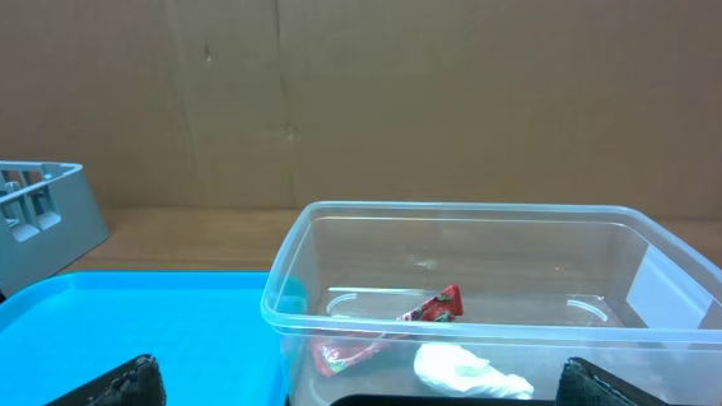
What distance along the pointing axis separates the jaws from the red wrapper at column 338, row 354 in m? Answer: 0.14 metres
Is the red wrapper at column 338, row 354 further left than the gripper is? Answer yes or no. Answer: yes
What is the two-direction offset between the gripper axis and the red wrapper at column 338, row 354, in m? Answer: left by 0.01 metres and down by 0.11 metres
